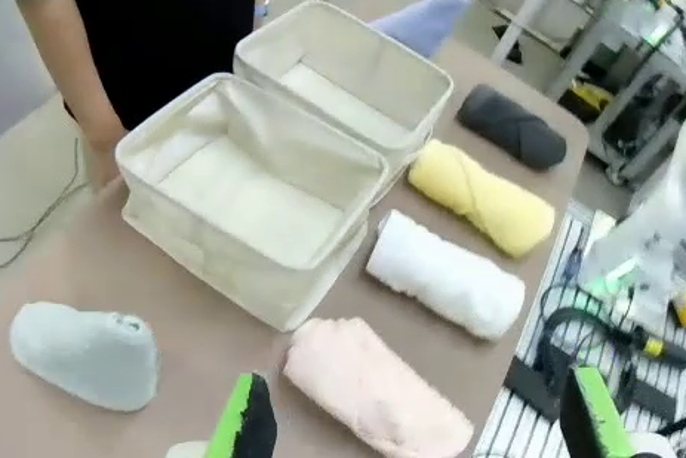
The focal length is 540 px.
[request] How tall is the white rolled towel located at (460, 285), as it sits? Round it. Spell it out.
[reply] seven centimetres
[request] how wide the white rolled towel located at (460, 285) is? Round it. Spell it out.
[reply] nine centimetres
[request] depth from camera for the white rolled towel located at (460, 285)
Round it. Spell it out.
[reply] sixty-eight centimetres
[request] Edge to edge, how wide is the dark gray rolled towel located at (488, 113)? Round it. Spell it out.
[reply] eight centimetres
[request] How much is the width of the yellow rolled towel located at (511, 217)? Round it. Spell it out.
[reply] eight centimetres
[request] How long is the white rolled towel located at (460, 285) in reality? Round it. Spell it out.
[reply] twenty centimetres
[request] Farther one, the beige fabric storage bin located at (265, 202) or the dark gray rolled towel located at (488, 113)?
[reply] the dark gray rolled towel
